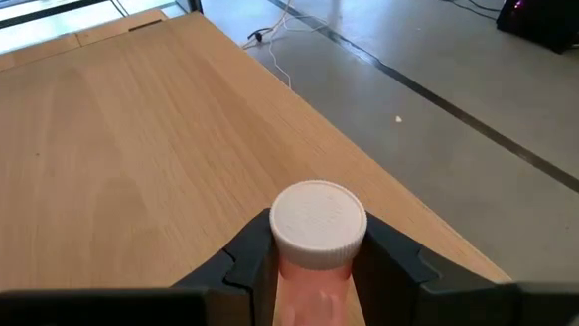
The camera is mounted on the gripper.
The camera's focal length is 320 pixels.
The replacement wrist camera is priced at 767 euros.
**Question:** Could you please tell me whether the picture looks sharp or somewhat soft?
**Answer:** The picture looks somewhat soft, with limited fine detail.

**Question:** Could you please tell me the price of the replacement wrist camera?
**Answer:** 767 euros

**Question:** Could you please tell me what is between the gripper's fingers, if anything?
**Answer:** A pinkish-orange bottle with a pale, ridged cap is between the gripper's fingers.

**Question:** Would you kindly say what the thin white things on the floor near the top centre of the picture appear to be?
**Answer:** White cables

**Question:** I'd like the distance from the camera to the pink white-capped bottle @ 316,246. Report lengths in centimeters. Reply in plain English.
**Answer:** 7.8 centimeters.

